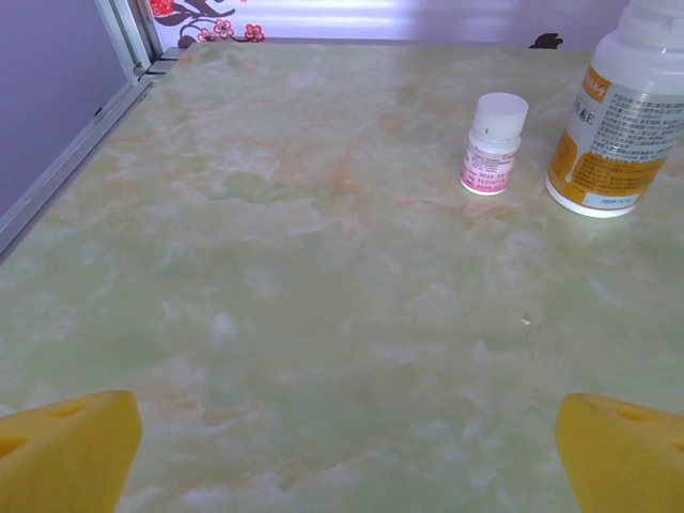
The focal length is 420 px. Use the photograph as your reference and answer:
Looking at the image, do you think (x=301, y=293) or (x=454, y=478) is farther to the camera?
(x=301, y=293)

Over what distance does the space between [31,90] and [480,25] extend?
1.277 feet

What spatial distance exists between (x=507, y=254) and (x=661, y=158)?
8.5cm

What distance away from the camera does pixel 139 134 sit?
12.07 inches

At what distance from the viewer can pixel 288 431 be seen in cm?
16.3

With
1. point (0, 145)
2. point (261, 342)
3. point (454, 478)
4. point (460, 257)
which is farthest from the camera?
point (0, 145)

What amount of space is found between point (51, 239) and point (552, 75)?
1.253ft

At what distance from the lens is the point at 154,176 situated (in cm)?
27.2

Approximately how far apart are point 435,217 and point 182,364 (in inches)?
5.96

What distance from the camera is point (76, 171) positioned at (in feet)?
0.983

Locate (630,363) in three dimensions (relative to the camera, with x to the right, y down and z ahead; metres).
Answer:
(0.122, 0.045, 0.176)

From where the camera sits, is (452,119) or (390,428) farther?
(452,119)

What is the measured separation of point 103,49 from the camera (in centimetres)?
40.5

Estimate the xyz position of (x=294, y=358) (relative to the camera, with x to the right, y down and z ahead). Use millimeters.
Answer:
(-21, 45, 183)

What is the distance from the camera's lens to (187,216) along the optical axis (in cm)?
24.6

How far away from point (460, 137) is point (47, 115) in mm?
334

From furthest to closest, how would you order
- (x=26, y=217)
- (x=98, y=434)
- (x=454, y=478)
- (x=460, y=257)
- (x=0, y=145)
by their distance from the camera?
(x=0, y=145) → (x=26, y=217) → (x=460, y=257) → (x=454, y=478) → (x=98, y=434)

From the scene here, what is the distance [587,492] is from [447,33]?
0.411 metres

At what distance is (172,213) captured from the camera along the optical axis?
9.76 inches

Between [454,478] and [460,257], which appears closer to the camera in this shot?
[454,478]

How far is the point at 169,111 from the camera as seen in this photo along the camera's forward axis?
0.326 m

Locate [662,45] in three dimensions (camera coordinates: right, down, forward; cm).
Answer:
(12.9, -8.5, 16.8)

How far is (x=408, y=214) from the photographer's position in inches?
9.45
